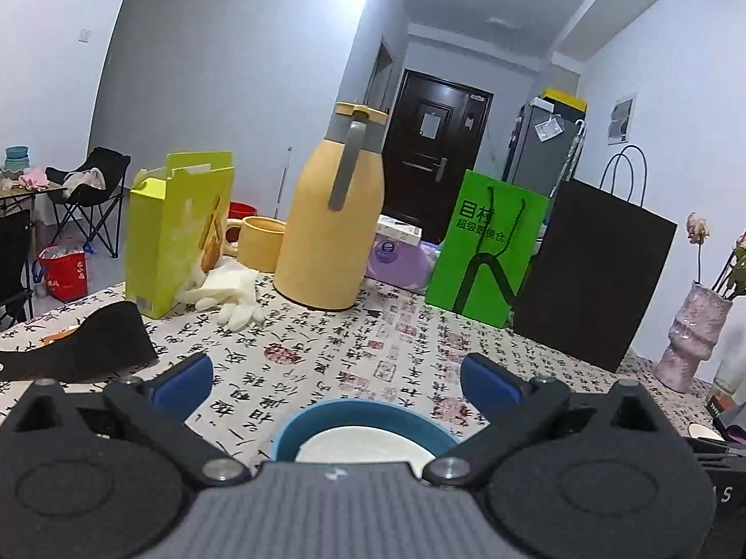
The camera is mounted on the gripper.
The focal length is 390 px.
Question: Of the two upright gridlines in a rule-of-thirds overlay, which one, right or left, is closer to the pale rubber gloves seen at [231, 297]?
Answer: left

Question: Drag the lime snack box seen at [179, 232] horizontally toward the nearest side edge of the frame. Which of its sides is at the back, right or left?
Answer: right

Question: If this photo were flipped top-to-bottom, on which side of centre would the black paper bag seen at [594, 274] be: left or right?
Answer: right

